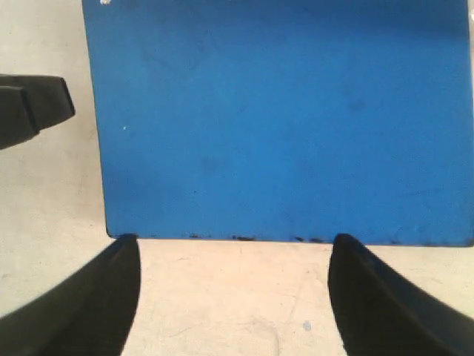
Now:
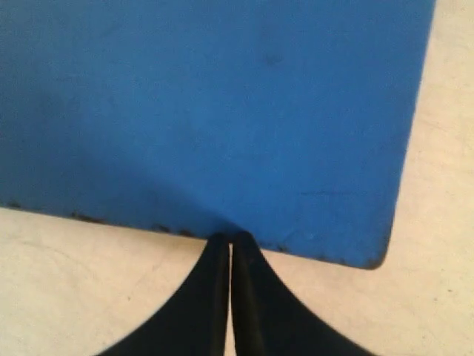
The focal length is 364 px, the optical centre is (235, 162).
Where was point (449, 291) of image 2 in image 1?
out of view
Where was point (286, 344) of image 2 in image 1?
on the gripper
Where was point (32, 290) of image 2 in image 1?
out of view
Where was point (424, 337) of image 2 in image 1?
out of view
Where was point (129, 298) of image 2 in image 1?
out of view
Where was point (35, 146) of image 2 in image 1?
out of view
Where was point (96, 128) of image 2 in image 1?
out of view
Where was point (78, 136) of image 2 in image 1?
out of view
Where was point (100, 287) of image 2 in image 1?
out of view
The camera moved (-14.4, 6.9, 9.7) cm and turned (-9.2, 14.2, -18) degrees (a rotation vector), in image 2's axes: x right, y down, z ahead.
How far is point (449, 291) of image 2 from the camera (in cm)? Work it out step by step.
In image 1: out of view, so can't triangulate
Depth: about 11.4 cm
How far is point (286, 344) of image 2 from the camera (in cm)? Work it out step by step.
In image 1: it moves with the camera, so can't triangulate
Depth: about 6.2 cm
